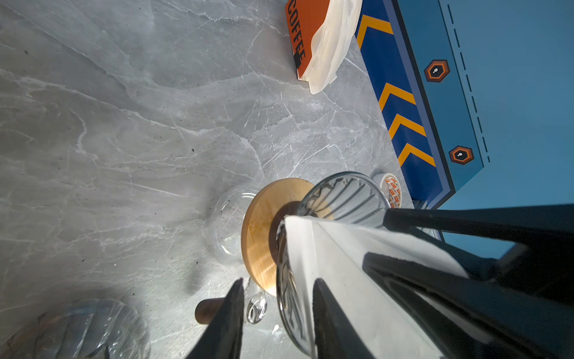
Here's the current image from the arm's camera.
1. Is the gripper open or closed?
The gripper looks partly closed, with its fingers around a piece of white paper.
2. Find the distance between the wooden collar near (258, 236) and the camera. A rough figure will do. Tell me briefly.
Around 164 mm.
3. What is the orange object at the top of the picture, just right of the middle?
A box with white paper sticking out
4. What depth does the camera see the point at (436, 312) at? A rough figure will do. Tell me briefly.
Close to 102 mm.
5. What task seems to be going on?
Setting up to make pour-over coffee
